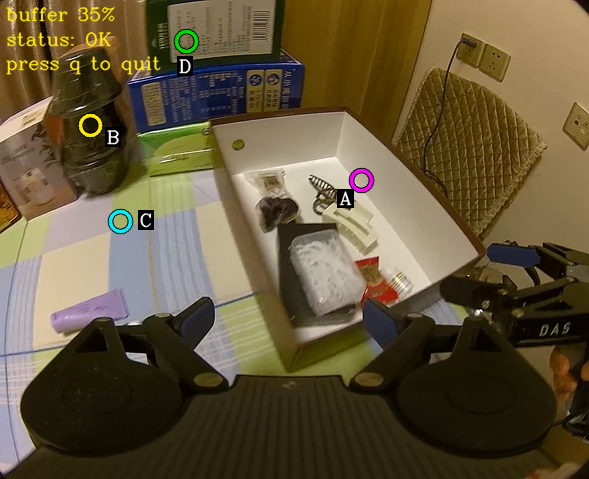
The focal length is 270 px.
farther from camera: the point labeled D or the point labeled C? the point labeled C
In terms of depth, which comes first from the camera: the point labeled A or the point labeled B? the point labeled B
